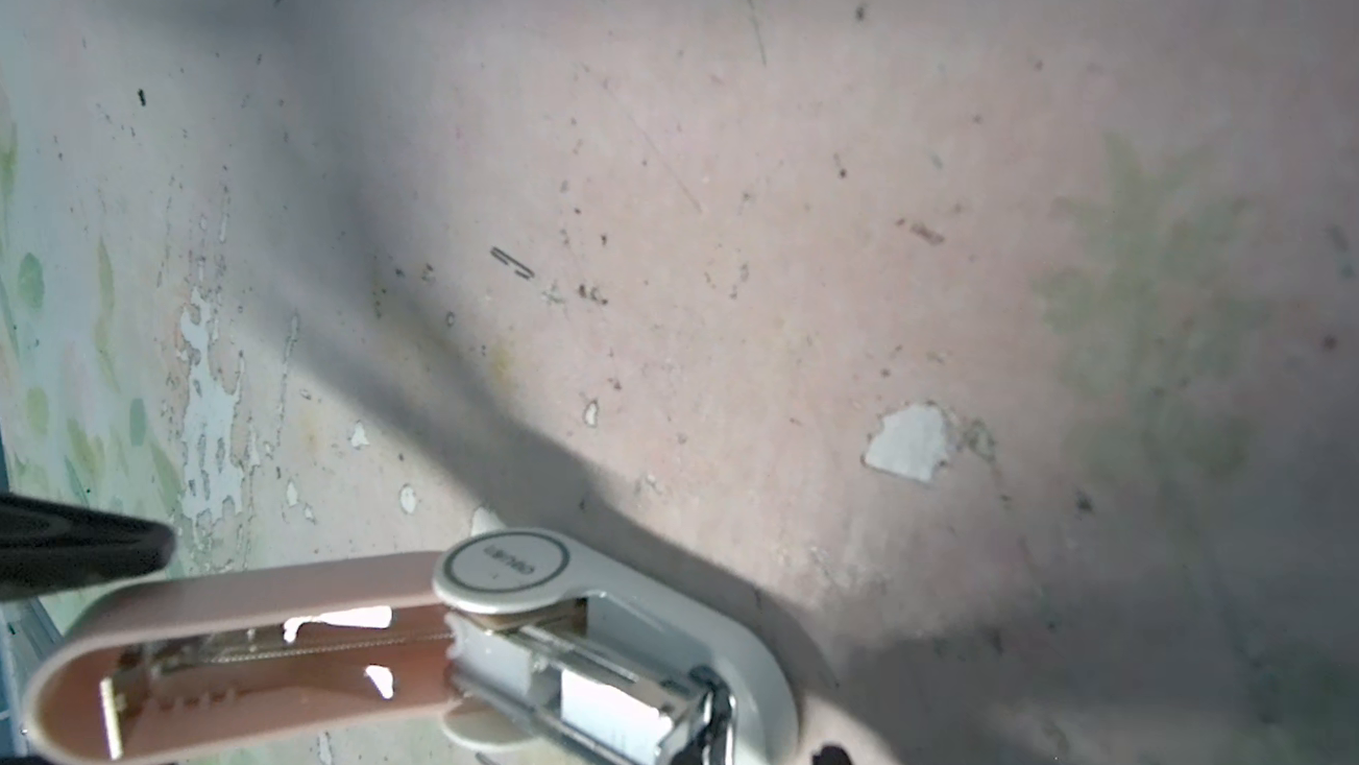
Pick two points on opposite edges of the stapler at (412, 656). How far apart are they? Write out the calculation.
Actual size ≈ 9.9 cm
Endpoints: (66, 636), (785, 679)
Size in pixels = √((785 − 66)² + (679 − 636)²) = 720 px
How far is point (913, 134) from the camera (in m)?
0.086
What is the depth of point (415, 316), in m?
0.154
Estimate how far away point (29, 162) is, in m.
0.307
